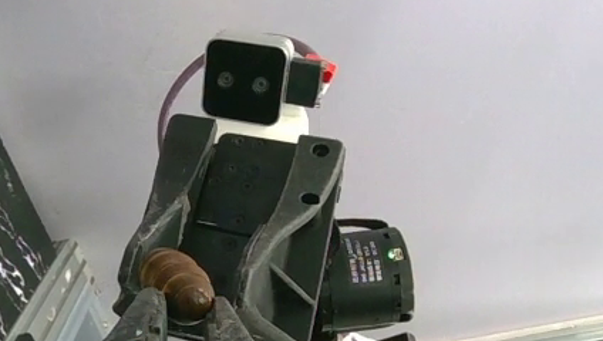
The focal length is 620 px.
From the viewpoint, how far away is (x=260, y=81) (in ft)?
1.034

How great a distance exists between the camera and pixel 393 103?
71.1cm

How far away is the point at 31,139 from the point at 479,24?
51.3 cm

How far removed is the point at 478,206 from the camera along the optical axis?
2.522ft

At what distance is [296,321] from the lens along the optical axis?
0.256 metres

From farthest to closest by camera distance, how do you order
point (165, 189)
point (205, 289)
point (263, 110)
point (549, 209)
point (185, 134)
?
1. point (549, 209)
2. point (263, 110)
3. point (185, 134)
4. point (165, 189)
5. point (205, 289)

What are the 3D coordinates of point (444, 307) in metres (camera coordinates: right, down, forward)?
(0.183, 0.180, 0.831)

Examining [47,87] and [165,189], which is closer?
[165,189]

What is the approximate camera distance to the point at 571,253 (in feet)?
2.623

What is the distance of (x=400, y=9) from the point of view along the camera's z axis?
2.206 ft

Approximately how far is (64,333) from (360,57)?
469 millimetres

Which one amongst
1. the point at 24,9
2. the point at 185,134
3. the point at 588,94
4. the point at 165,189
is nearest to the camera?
the point at 165,189

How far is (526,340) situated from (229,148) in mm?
667

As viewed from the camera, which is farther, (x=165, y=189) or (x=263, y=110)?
(x=263, y=110)

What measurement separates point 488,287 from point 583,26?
0.324 metres

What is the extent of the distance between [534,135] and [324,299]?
46.7 cm

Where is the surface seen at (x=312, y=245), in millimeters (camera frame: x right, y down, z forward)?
(4, 33, 271)

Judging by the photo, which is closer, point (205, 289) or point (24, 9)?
point (205, 289)

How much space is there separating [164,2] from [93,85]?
12.6 cm

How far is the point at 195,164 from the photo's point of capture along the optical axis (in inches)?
10.62

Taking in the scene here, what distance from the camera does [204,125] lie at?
290mm

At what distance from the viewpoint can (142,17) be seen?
0.663 metres

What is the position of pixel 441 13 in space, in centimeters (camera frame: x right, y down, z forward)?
(13.7, -15.7, 67.4)
